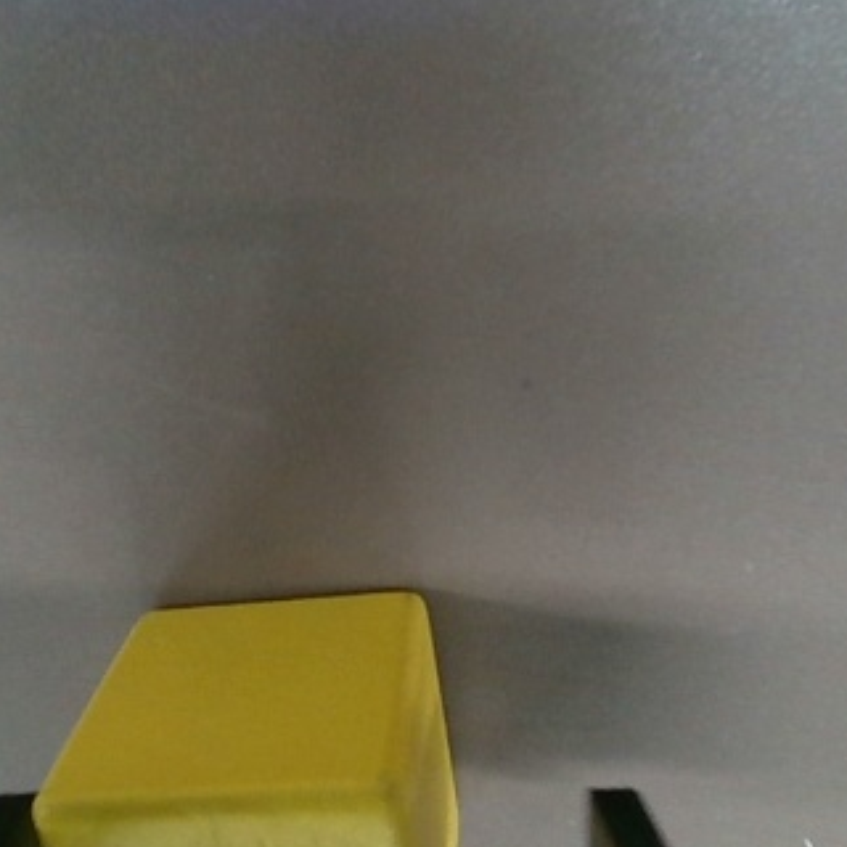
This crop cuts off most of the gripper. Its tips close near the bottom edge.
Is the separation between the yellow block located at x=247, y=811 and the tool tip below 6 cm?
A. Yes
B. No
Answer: A. Yes
